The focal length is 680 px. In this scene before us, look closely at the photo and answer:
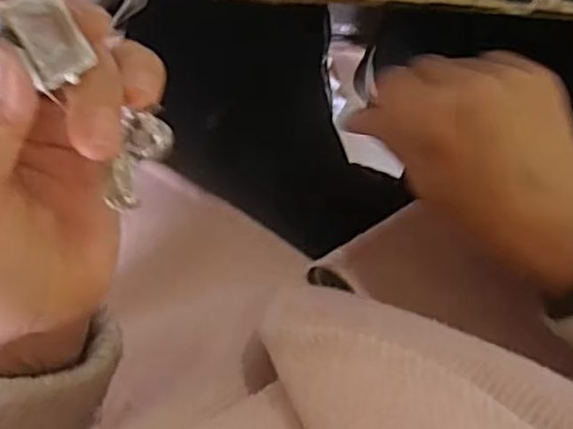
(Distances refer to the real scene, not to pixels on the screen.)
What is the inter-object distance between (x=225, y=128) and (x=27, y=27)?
0.825 feet

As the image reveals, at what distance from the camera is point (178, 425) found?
0.253 m

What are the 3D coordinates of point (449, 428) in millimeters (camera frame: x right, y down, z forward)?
(46, 58, 195)

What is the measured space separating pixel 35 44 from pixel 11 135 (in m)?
0.026

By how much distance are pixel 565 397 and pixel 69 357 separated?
18.0cm

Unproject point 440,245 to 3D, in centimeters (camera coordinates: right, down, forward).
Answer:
(7.8, 1.5, 34.4)

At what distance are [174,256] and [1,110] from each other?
247 millimetres

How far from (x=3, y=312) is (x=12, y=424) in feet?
0.153

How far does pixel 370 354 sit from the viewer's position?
0.222m

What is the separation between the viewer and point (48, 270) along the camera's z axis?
0.236m

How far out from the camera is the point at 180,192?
435 millimetres

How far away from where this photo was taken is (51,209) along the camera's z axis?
0.789 feet

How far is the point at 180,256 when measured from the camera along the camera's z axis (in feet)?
1.421

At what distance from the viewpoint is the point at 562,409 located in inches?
8.83

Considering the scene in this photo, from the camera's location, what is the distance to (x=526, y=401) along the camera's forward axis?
228 millimetres

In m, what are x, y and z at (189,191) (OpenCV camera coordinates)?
(-0.059, -0.015, 0.434)

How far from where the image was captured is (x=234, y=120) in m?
0.448
